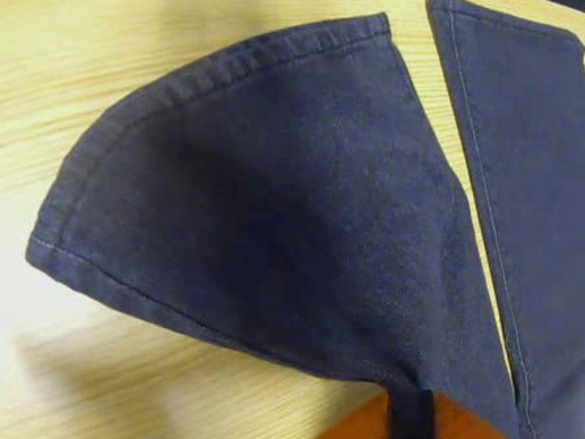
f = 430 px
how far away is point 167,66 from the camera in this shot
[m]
Approx. 0.171 meters.
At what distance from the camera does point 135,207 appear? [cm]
Approx. 15.1 centimeters.
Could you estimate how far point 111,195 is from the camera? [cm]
Approx. 14.8 centimeters.
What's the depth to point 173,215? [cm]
Approx. 15.8 centimeters.
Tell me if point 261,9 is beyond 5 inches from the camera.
Yes.
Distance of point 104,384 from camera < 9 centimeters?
No.
